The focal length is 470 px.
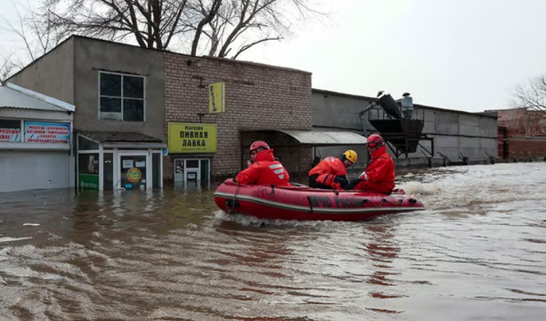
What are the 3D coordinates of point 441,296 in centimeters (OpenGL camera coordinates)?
(134, -108, -377)

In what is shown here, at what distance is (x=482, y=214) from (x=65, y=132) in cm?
1217

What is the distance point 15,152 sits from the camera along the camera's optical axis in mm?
14039

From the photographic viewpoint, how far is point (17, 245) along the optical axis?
6.01m

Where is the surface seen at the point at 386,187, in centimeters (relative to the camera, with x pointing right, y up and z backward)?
(213, -51, -891)

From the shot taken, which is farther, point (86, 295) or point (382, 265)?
point (382, 265)

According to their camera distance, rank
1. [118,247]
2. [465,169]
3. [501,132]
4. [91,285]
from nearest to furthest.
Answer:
[91,285] → [118,247] → [465,169] → [501,132]

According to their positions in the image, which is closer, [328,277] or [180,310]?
[180,310]

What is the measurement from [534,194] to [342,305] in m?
10.5

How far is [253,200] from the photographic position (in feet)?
25.5

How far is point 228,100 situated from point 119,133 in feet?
15.8

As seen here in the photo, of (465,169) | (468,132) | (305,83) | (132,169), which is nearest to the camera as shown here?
(132,169)

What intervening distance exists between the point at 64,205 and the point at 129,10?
15542 millimetres

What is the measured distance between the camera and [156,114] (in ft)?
55.2

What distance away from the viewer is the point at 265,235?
6.88m

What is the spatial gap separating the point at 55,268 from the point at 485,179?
16734mm

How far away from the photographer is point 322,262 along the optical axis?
16.5 ft

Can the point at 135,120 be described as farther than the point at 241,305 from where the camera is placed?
Yes

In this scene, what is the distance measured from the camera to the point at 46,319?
11.0ft

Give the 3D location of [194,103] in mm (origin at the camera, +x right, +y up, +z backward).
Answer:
(-2920, 2117, -17750)

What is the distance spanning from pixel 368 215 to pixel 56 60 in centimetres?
1259

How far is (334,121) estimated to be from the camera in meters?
24.2

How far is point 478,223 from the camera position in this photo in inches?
302
